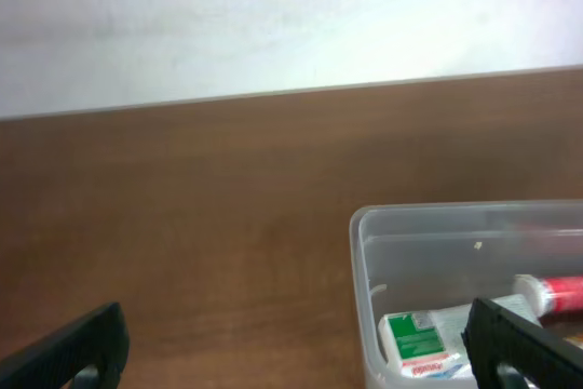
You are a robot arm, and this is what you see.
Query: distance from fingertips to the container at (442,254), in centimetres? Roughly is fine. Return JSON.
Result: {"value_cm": 25}
